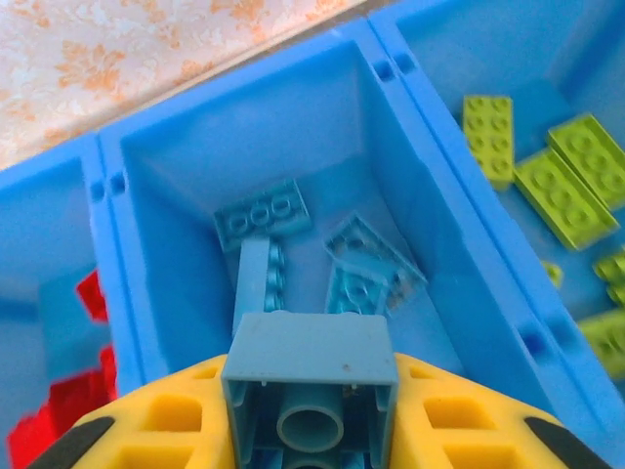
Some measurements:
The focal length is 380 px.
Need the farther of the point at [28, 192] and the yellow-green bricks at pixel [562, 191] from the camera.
The yellow-green bricks at pixel [562, 191]
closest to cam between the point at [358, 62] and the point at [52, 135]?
The point at [358, 62]
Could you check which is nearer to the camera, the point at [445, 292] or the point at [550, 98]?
The point at [445, 292]
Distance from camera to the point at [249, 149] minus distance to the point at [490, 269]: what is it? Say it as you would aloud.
Nine centimetres
